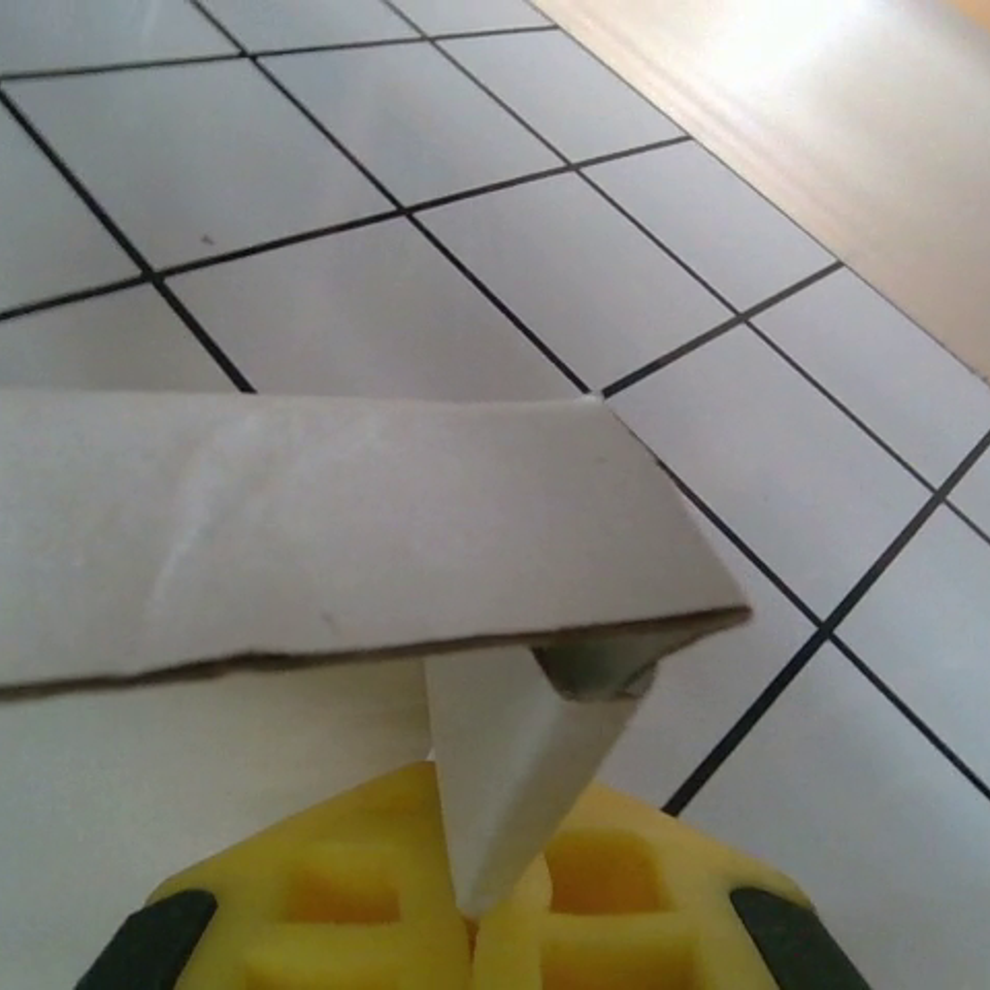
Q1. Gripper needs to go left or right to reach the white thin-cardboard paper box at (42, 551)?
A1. Left, as far as I can tell.

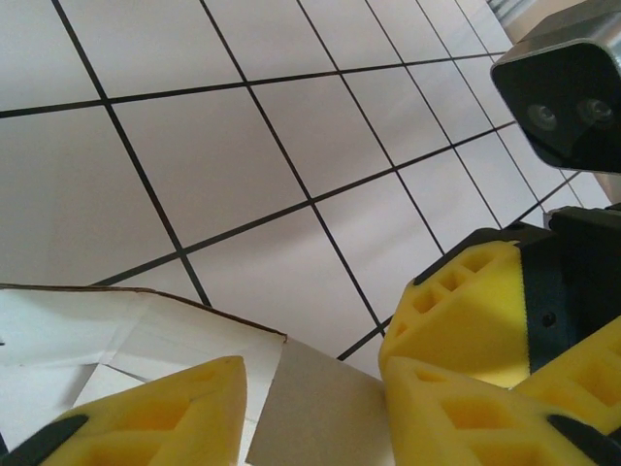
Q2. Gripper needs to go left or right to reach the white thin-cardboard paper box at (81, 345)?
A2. Left, as far as I can tell.

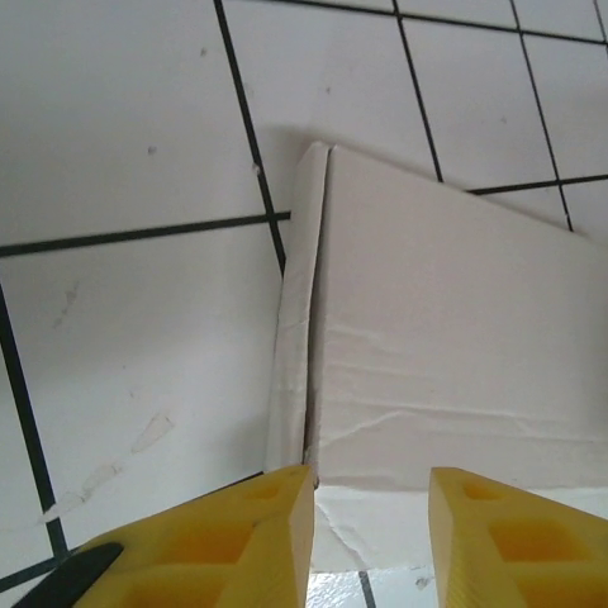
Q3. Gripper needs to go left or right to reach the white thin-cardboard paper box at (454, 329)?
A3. Right, as far as I can tell.

